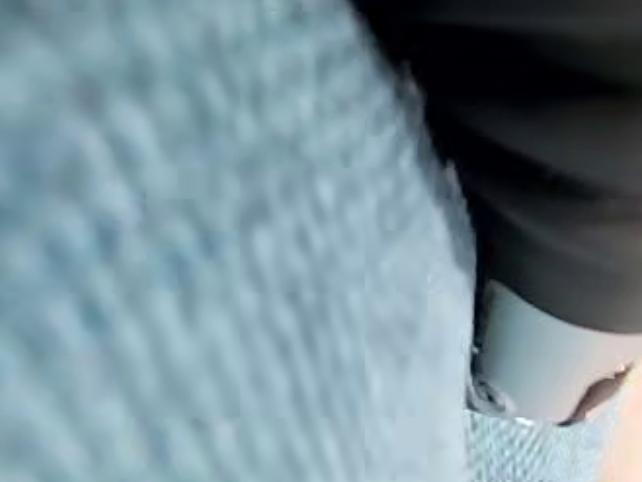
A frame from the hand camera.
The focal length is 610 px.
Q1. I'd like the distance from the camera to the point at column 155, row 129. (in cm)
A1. That's 7.6 centimeters.

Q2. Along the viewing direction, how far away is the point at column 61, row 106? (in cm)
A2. About 6.7 centimeters from the camera.

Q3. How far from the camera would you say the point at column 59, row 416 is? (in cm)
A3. I'd estimate 6.1 centimeters.

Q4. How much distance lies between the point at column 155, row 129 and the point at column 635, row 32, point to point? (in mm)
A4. Straight line: 54 millimeters.

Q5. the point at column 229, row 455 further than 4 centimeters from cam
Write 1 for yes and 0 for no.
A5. 1

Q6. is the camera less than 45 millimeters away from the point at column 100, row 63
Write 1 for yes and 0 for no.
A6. 0

